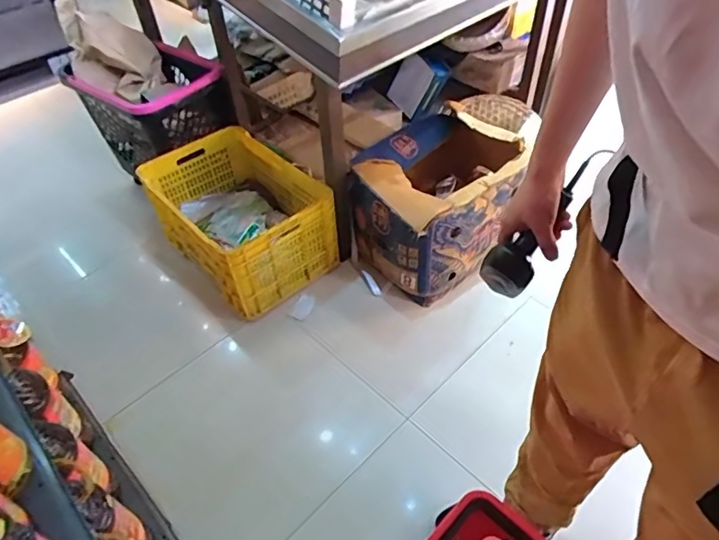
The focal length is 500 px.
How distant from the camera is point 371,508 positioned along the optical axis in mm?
1316

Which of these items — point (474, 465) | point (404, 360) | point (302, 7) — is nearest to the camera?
point (302, 7)

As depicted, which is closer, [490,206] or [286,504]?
[286,504]

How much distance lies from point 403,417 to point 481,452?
25.6 centimetres

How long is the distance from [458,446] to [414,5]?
1.234 m

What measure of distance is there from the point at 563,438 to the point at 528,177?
0.434 m

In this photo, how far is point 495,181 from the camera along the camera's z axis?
156.2 centimetres

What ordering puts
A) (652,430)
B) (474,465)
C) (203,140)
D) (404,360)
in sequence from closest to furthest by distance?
(652,430) → (474,465) → (404,360) → (203,140)

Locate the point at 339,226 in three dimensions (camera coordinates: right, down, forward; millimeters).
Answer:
(-71, -153, 1784)

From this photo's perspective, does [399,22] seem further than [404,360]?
No

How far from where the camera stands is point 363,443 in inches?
54.44

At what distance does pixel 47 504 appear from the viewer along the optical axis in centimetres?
69.2

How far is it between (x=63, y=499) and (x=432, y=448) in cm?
97.5

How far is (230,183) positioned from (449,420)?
1320 mm

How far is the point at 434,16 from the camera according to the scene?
1461 millimetres

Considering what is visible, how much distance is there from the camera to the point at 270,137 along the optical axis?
6.752ft

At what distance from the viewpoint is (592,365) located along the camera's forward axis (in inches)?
24.47

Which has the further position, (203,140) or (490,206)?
(203,140)

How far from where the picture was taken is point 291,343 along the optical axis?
66.05 inches

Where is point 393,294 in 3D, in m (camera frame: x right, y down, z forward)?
(0.120, 0.089, 1.788)

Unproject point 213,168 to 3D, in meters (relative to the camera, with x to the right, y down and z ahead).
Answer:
(-0.599, -0.414, 2.050)

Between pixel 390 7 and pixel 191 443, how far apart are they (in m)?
1.282

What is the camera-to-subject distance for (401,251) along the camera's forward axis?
1599mm
